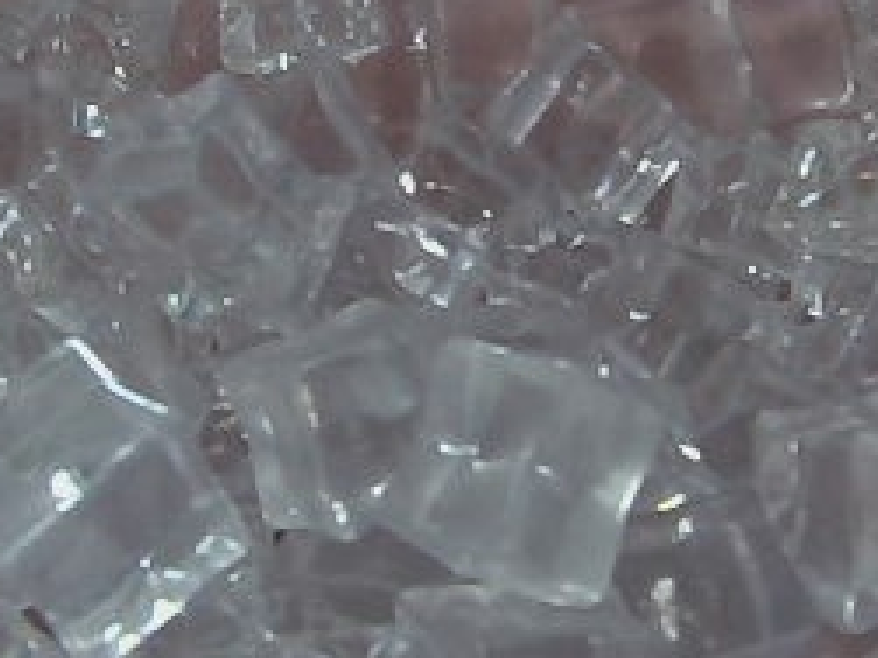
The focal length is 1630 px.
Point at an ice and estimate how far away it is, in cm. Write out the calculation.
Position in the image: (522, 474)
Edges: (418, 433), (628, 509)
Span in pixels = sqrt((628 - 418)^2 + (509 - 433)^2) = 223 px
Physical span ≈ 2.6 cm
Distance from the camera = focal length * physical span / span in pixels = 1630 * 2.6 / 223 = 19.0 cm
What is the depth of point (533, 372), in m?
0.19
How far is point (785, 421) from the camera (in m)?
0.19
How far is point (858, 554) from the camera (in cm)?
17.7
